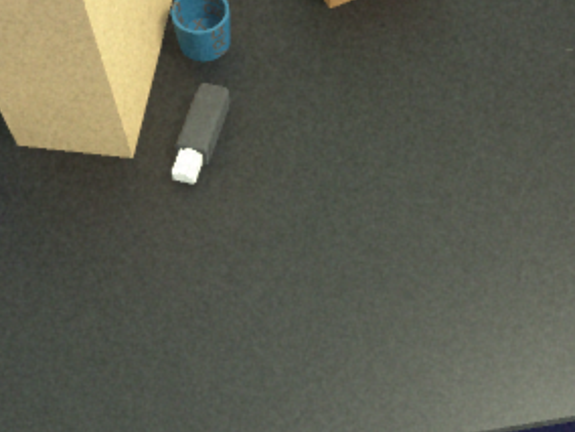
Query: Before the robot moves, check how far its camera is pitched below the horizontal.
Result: 60 degrees
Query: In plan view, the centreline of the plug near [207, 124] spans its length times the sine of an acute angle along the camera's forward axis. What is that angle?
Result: 75 degrees
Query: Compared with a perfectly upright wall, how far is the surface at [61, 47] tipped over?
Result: 0 degrees
